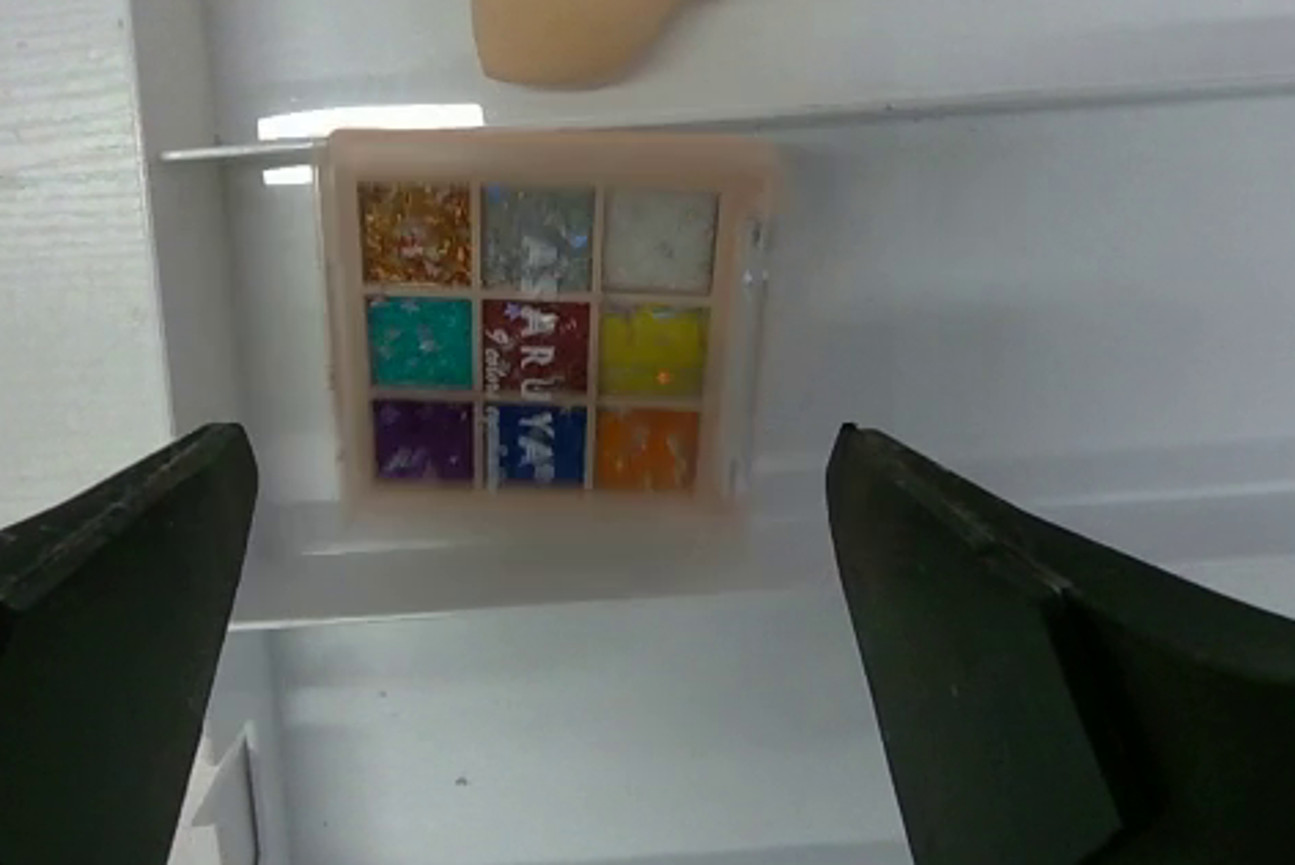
In the real world, how wide is the square glitter eyeshadow palette at [547, 295] in centimeters? No need to be exact. Write numbers in words. eight centimetres
Camera distance of the square glitter eyeshadow palette at [547, 295] in centimeters? No need to be exact. Write numbers in words. nineteen centimetres
